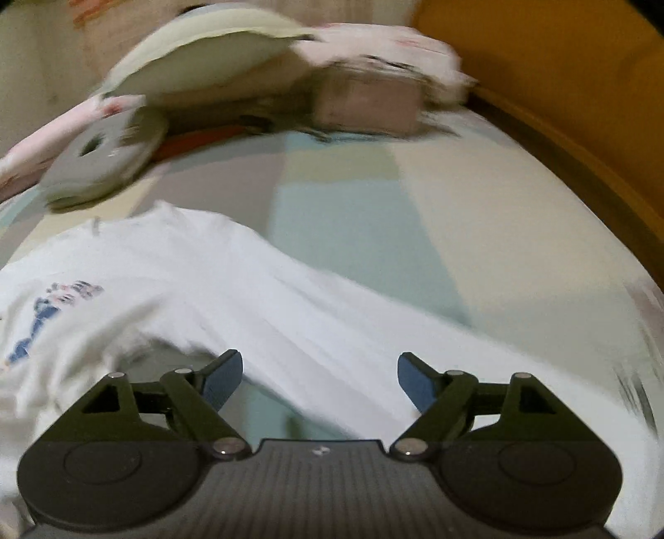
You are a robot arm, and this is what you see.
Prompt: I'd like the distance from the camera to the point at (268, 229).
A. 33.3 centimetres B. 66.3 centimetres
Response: A

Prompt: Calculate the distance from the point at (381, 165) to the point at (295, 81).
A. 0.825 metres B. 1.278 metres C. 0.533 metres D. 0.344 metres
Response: D

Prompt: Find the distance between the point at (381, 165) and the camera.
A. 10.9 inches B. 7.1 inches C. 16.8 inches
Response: C

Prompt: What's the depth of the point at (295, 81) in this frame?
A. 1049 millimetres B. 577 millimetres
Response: B

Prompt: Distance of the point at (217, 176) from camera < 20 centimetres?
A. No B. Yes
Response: A

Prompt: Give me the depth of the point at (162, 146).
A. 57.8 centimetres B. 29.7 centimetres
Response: A

